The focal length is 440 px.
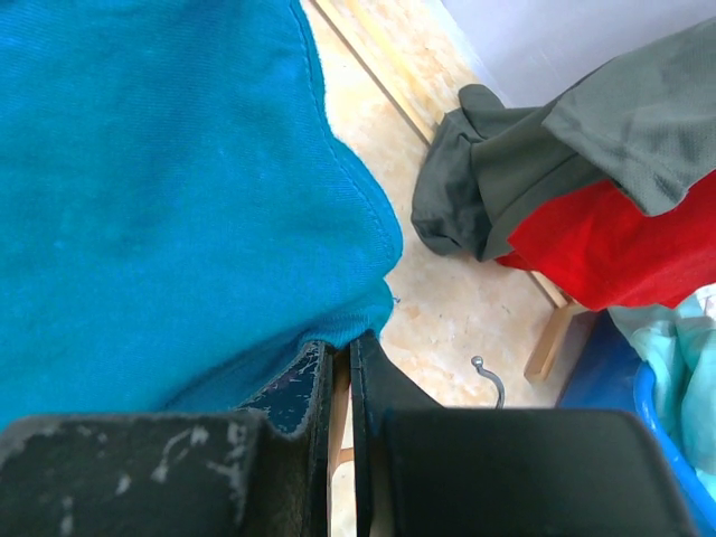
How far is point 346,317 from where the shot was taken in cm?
13.8

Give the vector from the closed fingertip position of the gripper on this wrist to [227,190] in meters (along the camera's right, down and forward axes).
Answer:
(-0.041, -0.048, 0.001)

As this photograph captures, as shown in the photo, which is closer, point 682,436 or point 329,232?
point 329,232

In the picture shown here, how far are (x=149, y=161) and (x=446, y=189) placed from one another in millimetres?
420

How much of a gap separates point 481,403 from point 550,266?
22.4 cm

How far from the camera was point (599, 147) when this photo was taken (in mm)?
214

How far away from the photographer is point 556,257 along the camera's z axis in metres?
0.296

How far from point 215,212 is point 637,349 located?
450 millimetres

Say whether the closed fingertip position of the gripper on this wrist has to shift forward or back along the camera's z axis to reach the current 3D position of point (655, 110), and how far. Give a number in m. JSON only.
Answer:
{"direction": "forward", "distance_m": 0.063}

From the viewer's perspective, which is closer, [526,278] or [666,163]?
[666,163]

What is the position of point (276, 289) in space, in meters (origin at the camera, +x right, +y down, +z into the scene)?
(-0.026, 0.006, 0.143)

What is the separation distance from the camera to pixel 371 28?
608 mm

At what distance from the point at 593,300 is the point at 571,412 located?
0.293 metres

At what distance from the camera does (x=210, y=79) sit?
0.144 m

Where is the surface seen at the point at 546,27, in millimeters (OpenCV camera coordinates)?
(290, -376, 666)

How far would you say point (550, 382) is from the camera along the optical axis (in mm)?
542

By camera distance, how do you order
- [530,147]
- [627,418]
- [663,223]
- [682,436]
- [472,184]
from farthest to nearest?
[472,184]
[682,436]
[530,147]
[663,223]
[627,418]

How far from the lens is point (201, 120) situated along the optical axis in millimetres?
148

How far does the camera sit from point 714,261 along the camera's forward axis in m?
0.258

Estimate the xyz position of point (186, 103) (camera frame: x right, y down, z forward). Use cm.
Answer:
(-5.8, -5.7, 14.7)

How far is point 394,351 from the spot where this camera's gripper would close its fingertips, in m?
0.291

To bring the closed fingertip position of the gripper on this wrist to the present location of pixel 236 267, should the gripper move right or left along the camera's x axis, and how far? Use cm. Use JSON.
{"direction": "left", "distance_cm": 3.7}

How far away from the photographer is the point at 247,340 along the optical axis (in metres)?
0.145

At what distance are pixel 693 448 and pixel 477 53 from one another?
0.646 m

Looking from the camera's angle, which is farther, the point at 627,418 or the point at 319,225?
the point at 319,225

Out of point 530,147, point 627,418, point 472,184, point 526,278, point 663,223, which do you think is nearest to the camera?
point 627,418

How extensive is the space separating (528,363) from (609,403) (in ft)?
0.329
